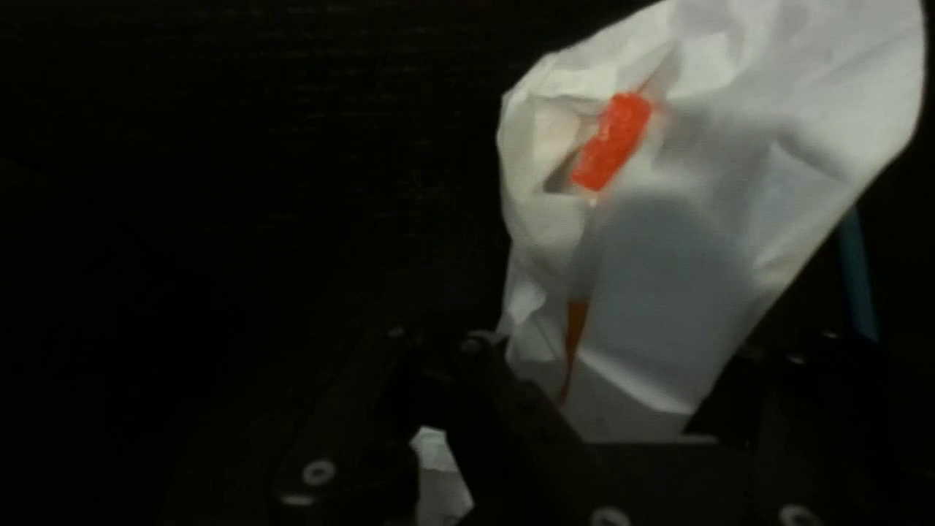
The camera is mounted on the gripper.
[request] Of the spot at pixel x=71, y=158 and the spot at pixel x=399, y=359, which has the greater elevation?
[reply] the spot at pixel x=399, y=359
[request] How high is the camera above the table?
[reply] approximately 0.176 meters
